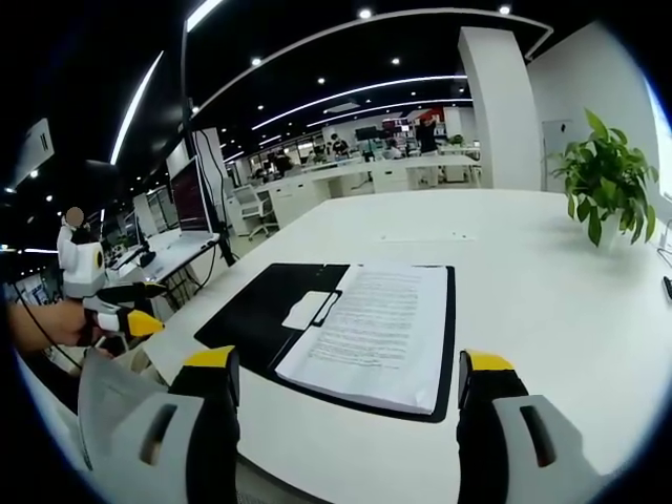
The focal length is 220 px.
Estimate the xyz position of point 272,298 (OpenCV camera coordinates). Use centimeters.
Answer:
(-15.7, 9.0, 46.3)

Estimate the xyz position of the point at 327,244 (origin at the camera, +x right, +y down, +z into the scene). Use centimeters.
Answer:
(-5.2, -4.1, 67.1)

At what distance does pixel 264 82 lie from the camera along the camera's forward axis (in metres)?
3.088

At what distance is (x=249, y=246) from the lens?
2997mm

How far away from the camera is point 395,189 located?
2.312m

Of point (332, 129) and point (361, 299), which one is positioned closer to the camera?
point (361, 299)

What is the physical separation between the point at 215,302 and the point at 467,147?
5539mm

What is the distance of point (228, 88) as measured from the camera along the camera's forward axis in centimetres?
245.7

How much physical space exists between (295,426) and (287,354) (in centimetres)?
11.8

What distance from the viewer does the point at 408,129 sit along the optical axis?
430.2cm

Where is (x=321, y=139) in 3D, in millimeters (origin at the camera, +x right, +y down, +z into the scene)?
(-632, -3322, 5583)

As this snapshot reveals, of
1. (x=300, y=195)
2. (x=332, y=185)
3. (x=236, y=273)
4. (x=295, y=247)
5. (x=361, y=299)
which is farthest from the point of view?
(x=332, y=185)

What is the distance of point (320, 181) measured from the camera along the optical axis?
278.8 cm

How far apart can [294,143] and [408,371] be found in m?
6.435

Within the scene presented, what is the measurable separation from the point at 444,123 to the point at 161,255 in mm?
7123

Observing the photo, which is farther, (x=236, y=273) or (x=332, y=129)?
(x=332, y=129)

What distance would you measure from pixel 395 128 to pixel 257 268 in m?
4.943

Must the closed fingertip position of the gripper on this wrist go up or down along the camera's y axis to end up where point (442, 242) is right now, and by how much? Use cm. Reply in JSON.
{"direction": "up", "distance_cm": 10.1}

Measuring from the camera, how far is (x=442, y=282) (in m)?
0.375

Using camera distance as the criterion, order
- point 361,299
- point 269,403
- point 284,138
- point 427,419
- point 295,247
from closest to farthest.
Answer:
point 427,419 < point 269,403 < point 361,299 < point 295,247 < point 284,138

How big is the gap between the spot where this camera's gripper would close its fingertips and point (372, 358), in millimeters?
159

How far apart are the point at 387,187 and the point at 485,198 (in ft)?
5.418

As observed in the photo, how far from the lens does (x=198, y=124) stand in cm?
344.8

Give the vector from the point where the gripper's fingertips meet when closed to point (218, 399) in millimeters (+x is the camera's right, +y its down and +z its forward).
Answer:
(-66, 9, -45)

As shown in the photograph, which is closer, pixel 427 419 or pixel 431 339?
pixel 427 419

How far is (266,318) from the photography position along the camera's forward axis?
1.322ft

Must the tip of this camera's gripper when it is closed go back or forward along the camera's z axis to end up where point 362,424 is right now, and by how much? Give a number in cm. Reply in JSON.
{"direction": "forward", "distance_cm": 6.9}
